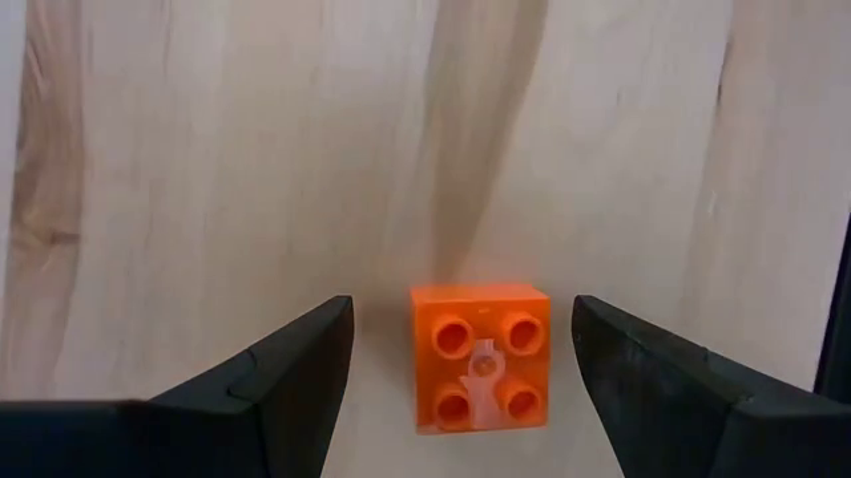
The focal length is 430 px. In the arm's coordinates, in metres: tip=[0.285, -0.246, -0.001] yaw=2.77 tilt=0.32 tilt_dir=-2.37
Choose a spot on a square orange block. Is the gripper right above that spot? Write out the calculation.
Square orange block: pixel (480, 357)
Spot straight below the gripper: (468, 317)
Offset right in the image ≈ 0.000 m
Offset up in the image ≈ -0.006 m
Image right, in the arm's axes = (cos(yaw), sin(yaw)) = (cos(2.77), sin(2.77)) = (-0.932, 0.363)
Image up, in the arm's axes = (-sin(yaw), cos(yaw)) = (-0.363, -0.932)
Move = offset right × image right + offset up × image up = 0.000 × (-0.932, 0.363) + (-0.006) × (-0.363, -0.932) = (0.002, 0.006) m
New position = tip + move = (0.285, -0.246) + (0.002, 0.006) = (0.287, -0.240) m
Length of the move = √(0.002² + 0.006²) = 0.006 m
Lined up (within 0.02 m)? 0.006 < 0.02, so yes
